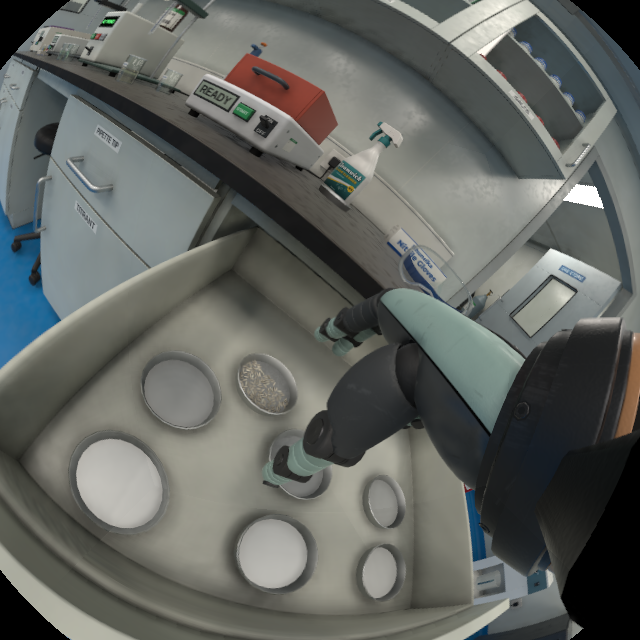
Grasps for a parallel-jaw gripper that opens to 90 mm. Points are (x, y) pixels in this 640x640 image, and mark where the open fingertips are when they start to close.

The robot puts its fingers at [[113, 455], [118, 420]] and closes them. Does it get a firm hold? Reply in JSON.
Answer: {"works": true}

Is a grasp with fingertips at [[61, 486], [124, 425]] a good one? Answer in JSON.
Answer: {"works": false, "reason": "blocked"}

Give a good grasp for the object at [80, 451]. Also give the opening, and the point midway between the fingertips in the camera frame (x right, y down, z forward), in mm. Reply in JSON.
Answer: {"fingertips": [[145, 474], [172, 464]], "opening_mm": 28, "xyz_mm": [-141, 131, 153]}

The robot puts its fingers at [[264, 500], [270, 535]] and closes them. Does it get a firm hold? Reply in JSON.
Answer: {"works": true}

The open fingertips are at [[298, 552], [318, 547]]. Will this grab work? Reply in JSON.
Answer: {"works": true}

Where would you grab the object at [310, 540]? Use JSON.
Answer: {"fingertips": [[289, 560], [323, 569]]}

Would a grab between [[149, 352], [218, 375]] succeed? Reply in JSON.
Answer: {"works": false, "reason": "blocked"}

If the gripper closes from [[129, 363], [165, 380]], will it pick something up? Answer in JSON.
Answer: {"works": false, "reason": "blocked"}

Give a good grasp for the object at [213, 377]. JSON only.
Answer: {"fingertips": [[201, 404], [225, 417]]}

